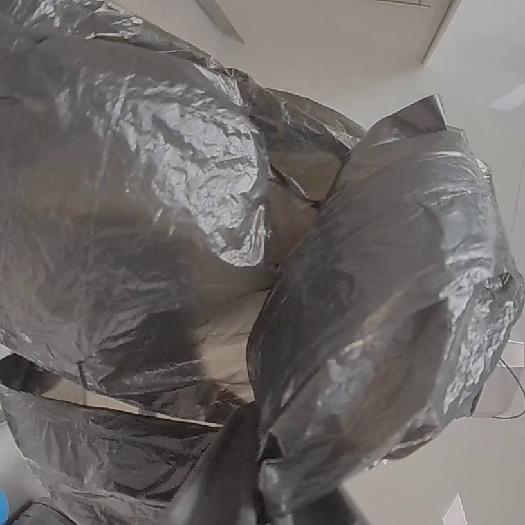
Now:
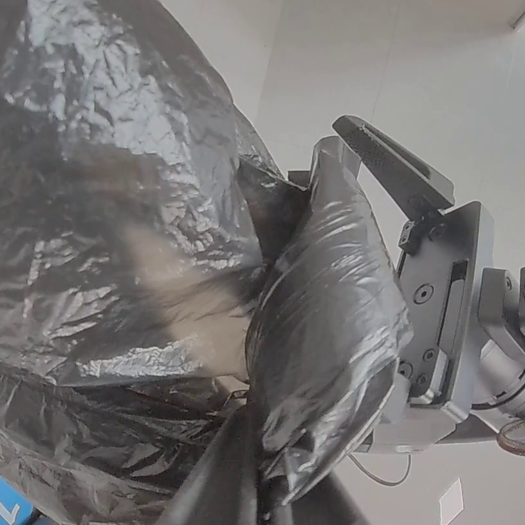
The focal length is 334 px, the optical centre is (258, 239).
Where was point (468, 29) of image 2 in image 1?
[380, 70]
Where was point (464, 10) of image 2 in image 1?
[375, 53]
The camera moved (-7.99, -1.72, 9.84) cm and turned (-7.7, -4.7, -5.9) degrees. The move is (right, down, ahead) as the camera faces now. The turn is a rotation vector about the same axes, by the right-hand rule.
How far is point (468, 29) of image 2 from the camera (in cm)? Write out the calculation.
In image 1: (380, 70)
Lens distortion: too large to triangulate
Estimated depth ≈ 82.4 cm
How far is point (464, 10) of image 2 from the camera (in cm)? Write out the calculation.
In image 1: (375, 53)
Lens distortion: too large to triangulate
Estimated depth ≈ 81.7 cm
